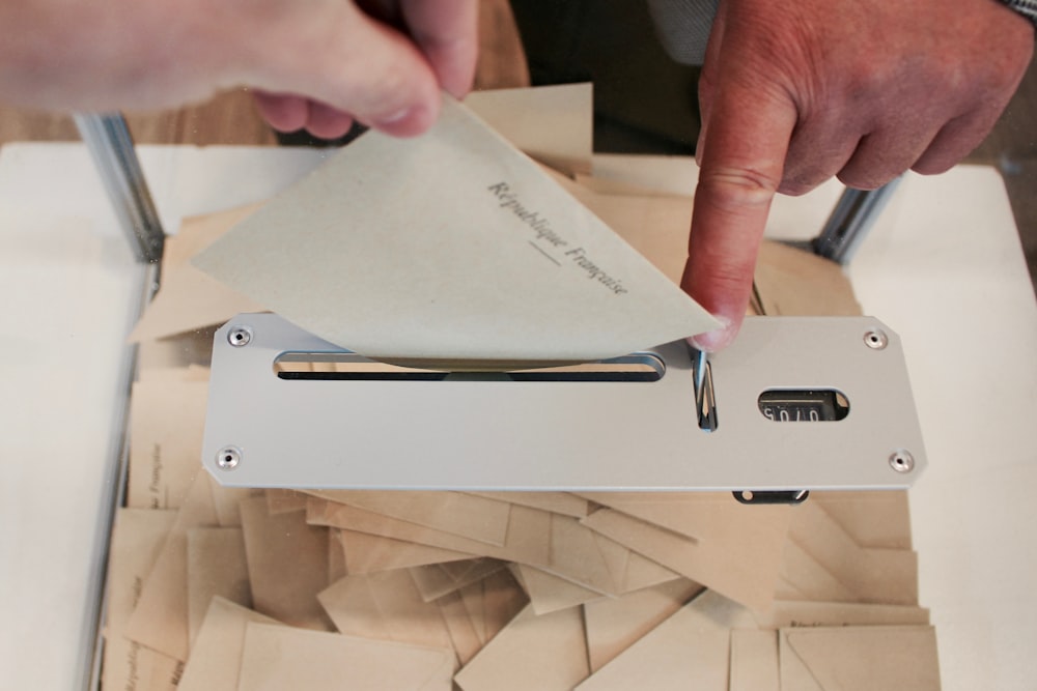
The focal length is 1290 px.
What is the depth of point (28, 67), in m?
0.335
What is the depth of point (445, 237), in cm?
40.7
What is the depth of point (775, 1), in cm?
50.8
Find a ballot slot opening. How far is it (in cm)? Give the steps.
Location: (411, 373)
Edges: (274, 370), (663, 370)
Size in pixels = 663 - 274 = 389 px
True size ≈ 14.5 cm
Distance = focal length × true size / size in pixels = 1290 × 14.5 / 389 = 48.1 cm
